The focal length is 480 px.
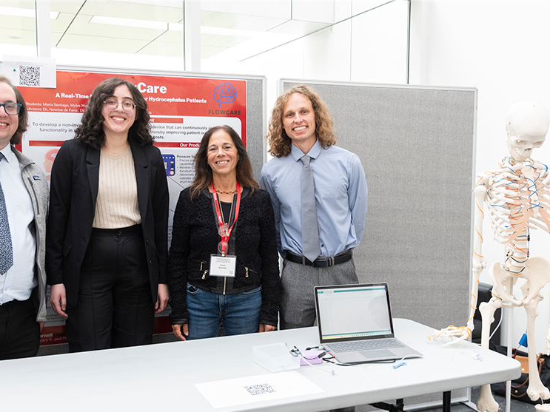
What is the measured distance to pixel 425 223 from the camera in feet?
10.1

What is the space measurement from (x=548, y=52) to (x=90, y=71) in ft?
9.84

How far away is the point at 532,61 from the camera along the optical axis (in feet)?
11.6

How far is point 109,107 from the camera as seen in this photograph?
2114 millimetres

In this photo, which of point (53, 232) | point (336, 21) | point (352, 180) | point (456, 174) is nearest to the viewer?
point (53, 232)

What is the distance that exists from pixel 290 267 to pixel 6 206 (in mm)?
1284

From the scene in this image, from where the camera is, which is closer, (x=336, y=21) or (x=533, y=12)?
(x=533, y=12)

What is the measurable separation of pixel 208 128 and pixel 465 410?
2.39m

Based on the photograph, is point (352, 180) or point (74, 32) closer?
point (352, 180)

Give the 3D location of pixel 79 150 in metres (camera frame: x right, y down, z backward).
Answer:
(-0.87, -0.25, -2.09)

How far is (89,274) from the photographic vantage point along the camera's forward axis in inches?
81.2

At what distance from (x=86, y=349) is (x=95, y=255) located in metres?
0.43

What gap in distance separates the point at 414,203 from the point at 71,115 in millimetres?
2057

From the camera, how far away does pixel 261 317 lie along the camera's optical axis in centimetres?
225

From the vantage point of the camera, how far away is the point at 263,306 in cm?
226

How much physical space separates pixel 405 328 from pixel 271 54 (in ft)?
9.91

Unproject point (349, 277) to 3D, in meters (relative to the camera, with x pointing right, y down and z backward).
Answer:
(0.36, 0.34, -2.36)

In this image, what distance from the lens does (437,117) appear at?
3.06 meters

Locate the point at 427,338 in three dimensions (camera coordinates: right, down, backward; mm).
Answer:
(622, 543, -2022)

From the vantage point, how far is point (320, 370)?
1.66 m

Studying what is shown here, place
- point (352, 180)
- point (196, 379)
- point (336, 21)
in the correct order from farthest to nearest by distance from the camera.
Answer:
point (336, 21), point (352, 180), point (196, 379)

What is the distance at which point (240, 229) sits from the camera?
218 cm

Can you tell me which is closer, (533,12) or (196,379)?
(196,379)
